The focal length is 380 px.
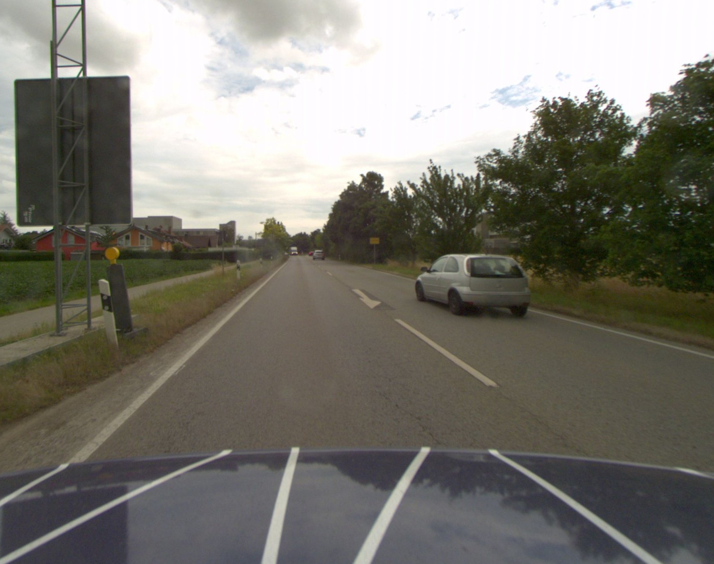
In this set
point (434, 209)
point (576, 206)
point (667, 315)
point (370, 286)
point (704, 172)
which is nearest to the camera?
point (704, 172)

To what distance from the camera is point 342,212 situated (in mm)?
49001

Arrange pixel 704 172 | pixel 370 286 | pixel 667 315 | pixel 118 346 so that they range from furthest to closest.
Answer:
pixel 370 286 > pixel 667 315 > pixel 704 172 > pixel 118 346

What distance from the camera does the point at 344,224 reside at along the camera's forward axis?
149 ft

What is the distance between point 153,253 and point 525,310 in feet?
196

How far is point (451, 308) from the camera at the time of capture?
944 centimetres

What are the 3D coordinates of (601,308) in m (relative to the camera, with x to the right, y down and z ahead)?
(6.14, 0.63, 11.17)

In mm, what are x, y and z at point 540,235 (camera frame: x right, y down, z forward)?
(5799, -1562, 13619)

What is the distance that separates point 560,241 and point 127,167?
42.5ft

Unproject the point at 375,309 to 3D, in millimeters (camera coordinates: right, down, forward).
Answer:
(392, 714, 10564)

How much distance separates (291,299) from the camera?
12.9m

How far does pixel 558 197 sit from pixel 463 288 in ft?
19.4

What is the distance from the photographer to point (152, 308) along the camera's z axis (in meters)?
9.52

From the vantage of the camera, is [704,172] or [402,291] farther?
[402,291]

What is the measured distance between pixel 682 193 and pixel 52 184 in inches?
453

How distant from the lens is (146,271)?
22.6m

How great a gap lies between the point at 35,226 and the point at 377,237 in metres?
35.9

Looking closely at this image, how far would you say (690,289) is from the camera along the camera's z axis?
375 inches

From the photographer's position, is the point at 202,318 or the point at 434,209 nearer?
the point at 202,318

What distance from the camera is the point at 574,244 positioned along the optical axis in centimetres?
1352

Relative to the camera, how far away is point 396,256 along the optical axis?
41.7 metres

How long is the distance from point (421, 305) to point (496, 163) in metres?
5.72
